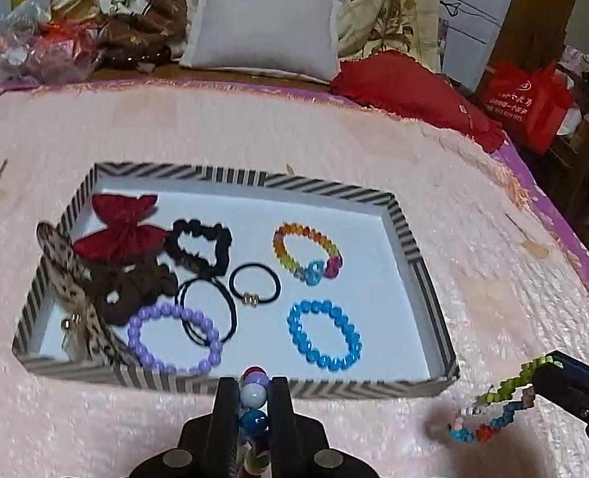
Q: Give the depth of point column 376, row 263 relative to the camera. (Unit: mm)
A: 362 millimetres or so.
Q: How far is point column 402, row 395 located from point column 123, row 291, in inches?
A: Somewhere around 8.9 inches.
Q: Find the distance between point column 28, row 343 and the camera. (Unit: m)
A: About 0.196 metres.
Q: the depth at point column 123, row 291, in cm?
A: It's about 24.4 centimetres away.
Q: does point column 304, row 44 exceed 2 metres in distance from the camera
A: no
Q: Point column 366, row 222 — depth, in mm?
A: Estimated at 405 millimetres.
